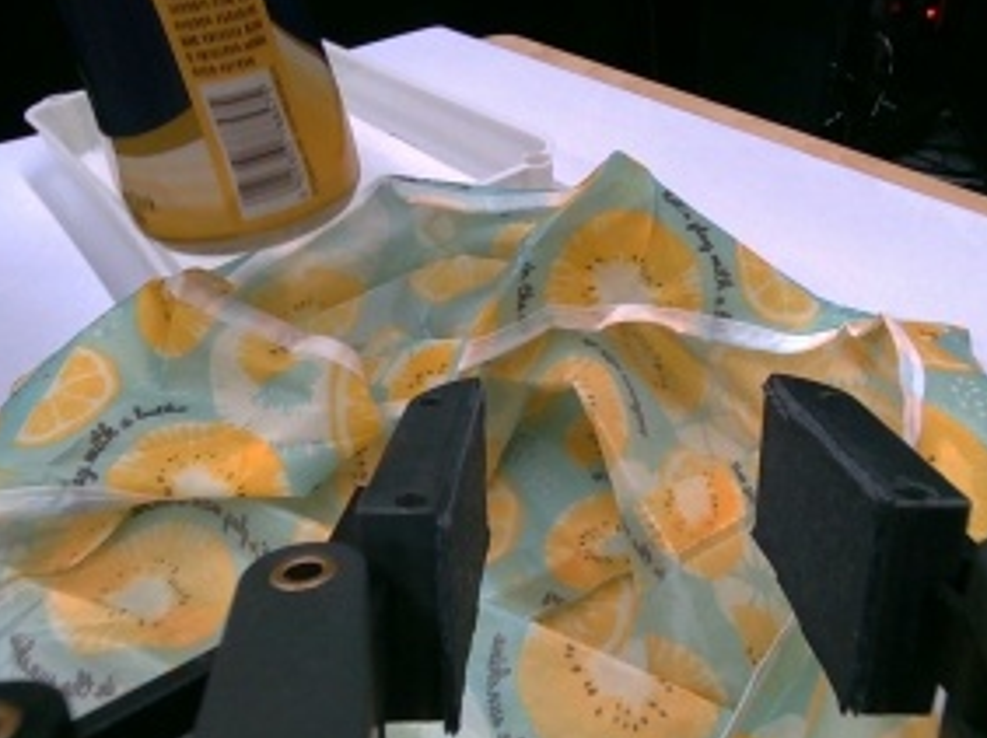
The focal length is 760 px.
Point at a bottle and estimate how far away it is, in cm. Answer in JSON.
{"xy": [211, 124], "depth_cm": 17.6}
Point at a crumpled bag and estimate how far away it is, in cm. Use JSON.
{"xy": [589, 288], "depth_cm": 21.5}
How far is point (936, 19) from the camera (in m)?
1.766
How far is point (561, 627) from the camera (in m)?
0.226
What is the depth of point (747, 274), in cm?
22.8
